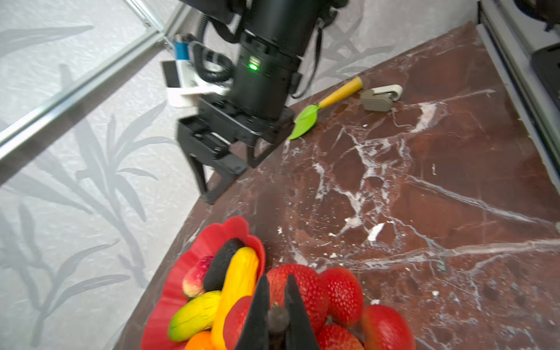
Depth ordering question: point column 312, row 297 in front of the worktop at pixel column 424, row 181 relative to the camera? yes
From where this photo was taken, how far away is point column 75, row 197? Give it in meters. 0.466 m
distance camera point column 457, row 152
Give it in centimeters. 24.6 cm
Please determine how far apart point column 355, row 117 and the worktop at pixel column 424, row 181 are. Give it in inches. 7.8 in
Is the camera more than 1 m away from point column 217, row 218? no
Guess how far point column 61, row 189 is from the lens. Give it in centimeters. 45.2 cm
